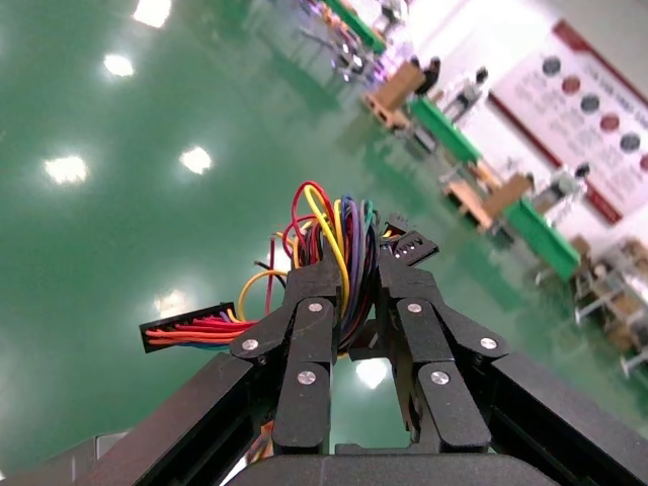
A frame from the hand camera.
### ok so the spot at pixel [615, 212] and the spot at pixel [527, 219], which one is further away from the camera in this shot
the spot at pixel [615, 212]

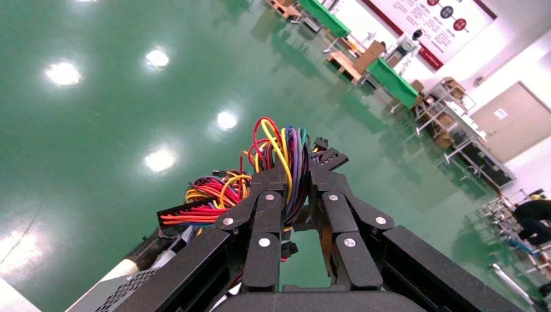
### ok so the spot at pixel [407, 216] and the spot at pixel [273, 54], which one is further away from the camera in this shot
the spot at pixel [273, 54]

